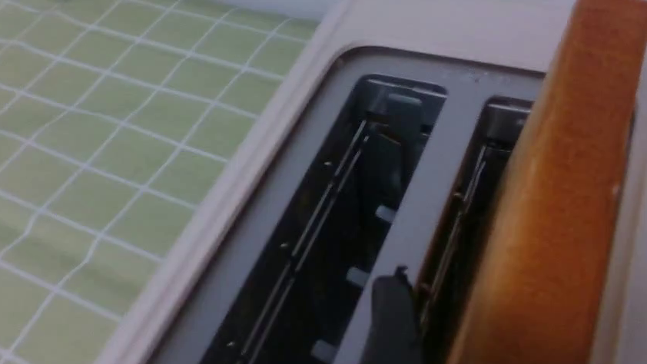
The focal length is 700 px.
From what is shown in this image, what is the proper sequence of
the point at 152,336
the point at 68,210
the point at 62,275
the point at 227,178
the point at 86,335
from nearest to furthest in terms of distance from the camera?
the point at 152,336 → the point at 227,178 → the point at 86,335 → the point at 62,275 → the point at 68,210

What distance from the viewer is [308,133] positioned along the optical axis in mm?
228

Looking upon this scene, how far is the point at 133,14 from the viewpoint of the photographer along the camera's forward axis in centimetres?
55.8

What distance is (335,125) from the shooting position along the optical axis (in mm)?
231

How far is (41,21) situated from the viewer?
1.865ft

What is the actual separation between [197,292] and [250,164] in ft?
0.15

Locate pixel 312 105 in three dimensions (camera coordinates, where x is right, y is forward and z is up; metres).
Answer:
(-0.004, 0.236, 0.026)

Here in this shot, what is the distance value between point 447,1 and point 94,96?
317mm

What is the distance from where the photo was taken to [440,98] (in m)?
0.23

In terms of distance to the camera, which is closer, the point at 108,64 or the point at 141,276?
the point at 141,276

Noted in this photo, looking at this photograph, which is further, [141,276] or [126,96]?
[126,96]

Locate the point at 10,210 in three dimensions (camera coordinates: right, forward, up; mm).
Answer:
(-197, 434, -18)

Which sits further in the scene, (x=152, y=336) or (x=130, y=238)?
(x=130, y=238)

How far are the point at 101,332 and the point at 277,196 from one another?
20.4 cm

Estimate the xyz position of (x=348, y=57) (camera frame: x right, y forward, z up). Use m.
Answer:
(0.009, 0.251, 0.045)

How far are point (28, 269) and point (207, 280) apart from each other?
0.827ft

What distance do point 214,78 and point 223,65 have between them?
1.4cm

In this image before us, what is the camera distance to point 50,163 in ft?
1.50

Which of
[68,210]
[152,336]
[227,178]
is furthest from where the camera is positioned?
[68,210]

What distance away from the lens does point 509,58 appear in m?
0.24

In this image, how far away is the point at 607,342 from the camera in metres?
0.17

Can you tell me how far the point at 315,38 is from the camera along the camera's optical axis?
258 millimetres

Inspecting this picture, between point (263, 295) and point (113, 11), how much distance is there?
1.418 ft
